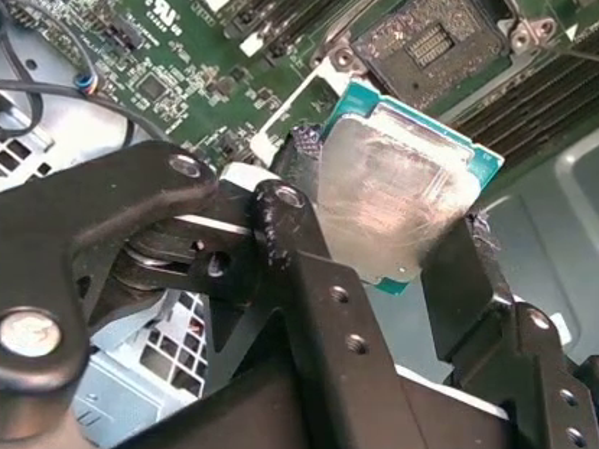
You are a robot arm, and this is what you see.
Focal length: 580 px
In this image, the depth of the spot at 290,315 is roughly 0.085 m.
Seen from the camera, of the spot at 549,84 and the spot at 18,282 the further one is the spot at 549,84.
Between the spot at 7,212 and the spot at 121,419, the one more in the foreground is the spot at 7,212.
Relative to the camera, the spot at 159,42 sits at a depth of 0.285 m.
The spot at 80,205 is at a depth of 0.085 m.
